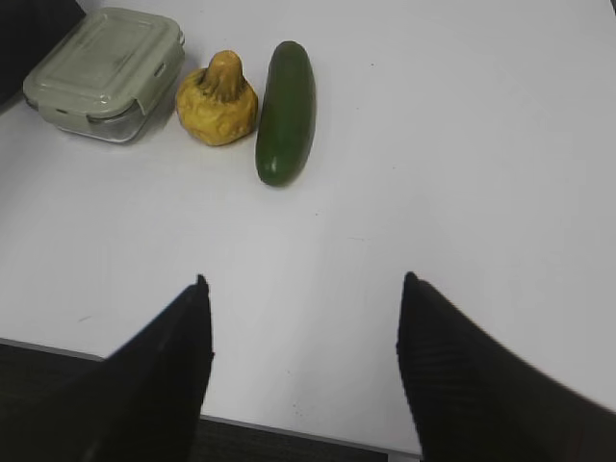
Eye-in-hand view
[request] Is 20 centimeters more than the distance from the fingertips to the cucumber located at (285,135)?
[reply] no
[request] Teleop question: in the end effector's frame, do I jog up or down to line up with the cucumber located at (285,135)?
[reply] down
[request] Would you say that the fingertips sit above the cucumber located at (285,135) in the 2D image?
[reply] no
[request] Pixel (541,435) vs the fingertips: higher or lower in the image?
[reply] lower
